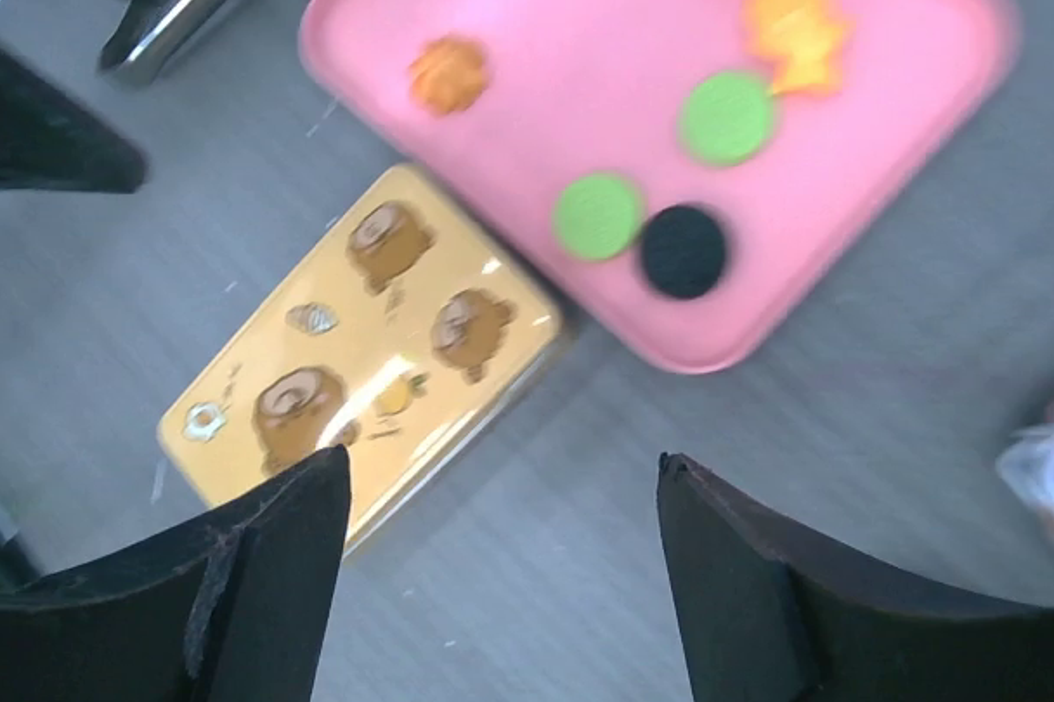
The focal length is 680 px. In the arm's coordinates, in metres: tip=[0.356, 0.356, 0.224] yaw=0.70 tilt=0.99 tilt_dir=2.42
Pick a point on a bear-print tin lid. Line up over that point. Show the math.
Bear-print tin lid: at (403, 331)
Spot straight below the gripper: (591, 462)
Offset right in the image ≈ -0.080 m
Offset up in the image ≈ 0.058 m
Image right, in the arm's axes = (cos(yaw), sin(yaw)) = (cos(0.70), sin(0.70)) = (0.765, 0.644)
Image up, in the arm's axes = (-sin(yaw), cos(yaw)) = (-0.644, 0.765)
Move = offset right × image right + offset up × image up = -0.080 × (0.765, 0.644) + 0.058 × (-0.644, 0.765) = (-0.099, -0.007) m
Target = tip + move = (0.356, 0.356) + (-0.099, -0.007) = (0.257, 0.349) m
Distance to move = √((-0.099)² + (-0.007)²) = 0.099 m
Lined up to begin with (within 0.02 m)? 0.099 ≥ 0.02, so no
